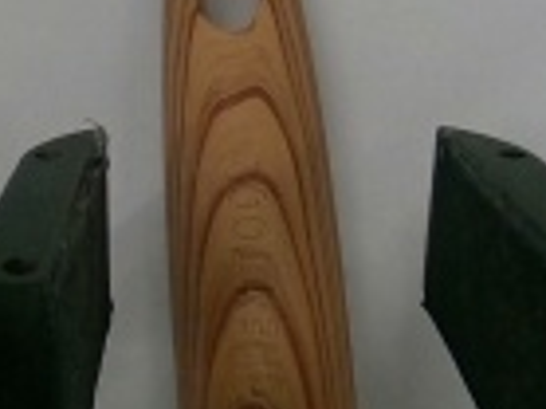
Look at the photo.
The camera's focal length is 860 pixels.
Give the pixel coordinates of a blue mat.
The camera can't see the blue mat from here.
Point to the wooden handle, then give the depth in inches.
(253, 269), 4 in
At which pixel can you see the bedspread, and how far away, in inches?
I can't tell, because I don't see any bedspread.
